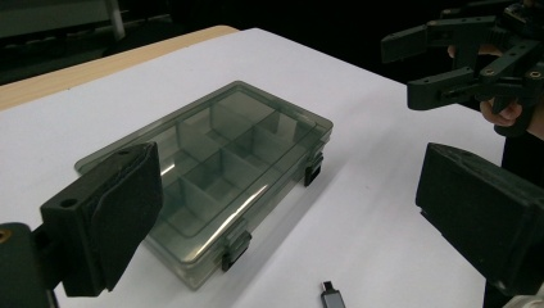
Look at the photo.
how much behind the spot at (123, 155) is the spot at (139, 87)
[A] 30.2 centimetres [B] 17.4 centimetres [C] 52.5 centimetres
A
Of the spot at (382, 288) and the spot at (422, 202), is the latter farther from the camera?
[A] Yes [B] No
B
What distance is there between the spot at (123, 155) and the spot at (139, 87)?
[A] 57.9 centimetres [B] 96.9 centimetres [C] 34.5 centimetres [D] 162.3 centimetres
C
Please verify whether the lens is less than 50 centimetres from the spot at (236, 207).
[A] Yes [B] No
A
